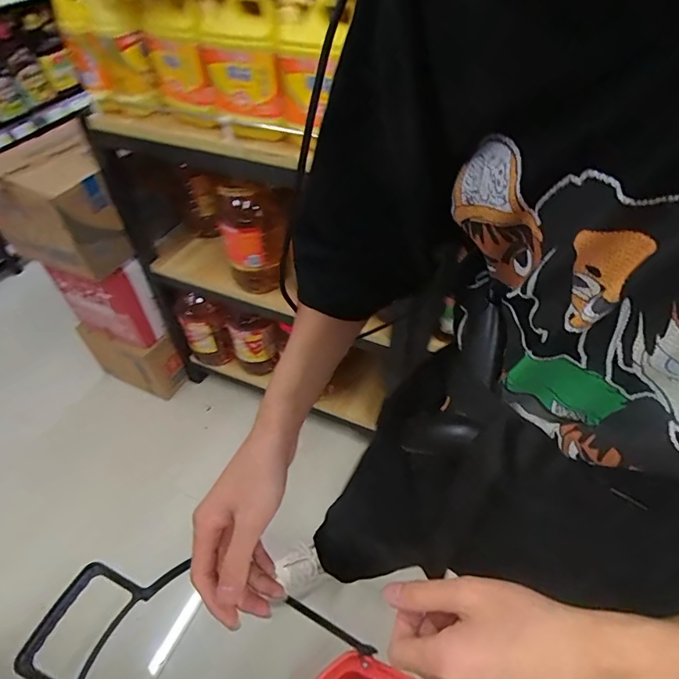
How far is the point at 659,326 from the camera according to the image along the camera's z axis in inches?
8.42

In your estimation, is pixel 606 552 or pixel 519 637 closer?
pixel 519 637

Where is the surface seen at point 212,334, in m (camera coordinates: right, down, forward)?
(-0.377, -0.015, 1.309)

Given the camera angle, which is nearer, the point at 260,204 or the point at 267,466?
the point at 267,466

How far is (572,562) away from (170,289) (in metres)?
1.162

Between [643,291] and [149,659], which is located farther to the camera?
[149,659]

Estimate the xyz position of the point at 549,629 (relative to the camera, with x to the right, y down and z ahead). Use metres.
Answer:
(0.127, 0.176, 0.267)

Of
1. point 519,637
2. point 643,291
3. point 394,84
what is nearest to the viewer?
point 643,291

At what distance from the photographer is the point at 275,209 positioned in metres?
0.971

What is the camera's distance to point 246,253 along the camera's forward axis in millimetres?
1009

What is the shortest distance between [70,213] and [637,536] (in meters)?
1.124

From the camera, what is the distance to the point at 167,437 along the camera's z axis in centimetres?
142.3

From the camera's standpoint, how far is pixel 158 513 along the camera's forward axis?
1.386 meters

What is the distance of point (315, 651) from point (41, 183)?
1.322 m

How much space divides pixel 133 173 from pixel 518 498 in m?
1.121

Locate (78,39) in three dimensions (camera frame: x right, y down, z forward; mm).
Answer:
(-479, -551, 810)

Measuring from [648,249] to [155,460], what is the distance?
145.0 centimetres

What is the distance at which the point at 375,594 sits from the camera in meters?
1.361

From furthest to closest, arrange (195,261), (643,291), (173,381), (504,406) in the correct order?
(173,381) → (195,261) → (504,406) → (643,291)

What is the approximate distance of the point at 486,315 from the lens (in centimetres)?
37.3

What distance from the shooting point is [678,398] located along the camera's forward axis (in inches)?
9.08

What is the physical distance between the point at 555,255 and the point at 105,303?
1258mm

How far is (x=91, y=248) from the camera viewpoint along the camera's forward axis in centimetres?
106.6
